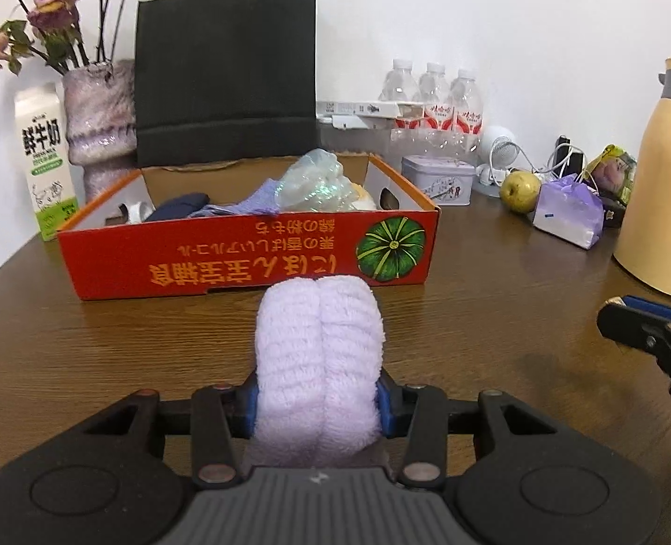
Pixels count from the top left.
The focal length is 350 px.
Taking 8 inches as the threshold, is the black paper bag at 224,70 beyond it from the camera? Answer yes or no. Yes
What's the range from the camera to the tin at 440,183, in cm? Approximately 48.3 centimetres
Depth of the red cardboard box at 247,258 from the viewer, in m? Approximately 0.262 metres
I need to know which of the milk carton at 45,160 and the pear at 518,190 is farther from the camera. The pear
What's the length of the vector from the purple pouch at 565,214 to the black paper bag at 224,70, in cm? Approximately 49.8 centimetres
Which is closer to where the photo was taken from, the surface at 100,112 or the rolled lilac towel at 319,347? The rolled lilac towel at 319,347
